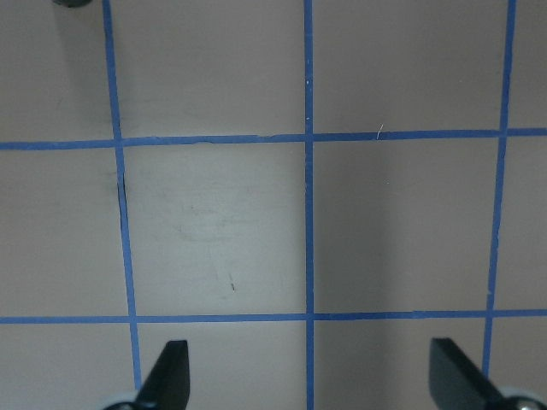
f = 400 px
> what's the real distance the spot at <97, 226> to the spot at <274, 117>
A rough figure will do.
27 cm
> Distance from camera to the spot at <44, 29>: does it exceed 30 cm?
Yes
> Estimate the distance from the camera to the spot at <97, 226>. A rough figure will do.
52 cm
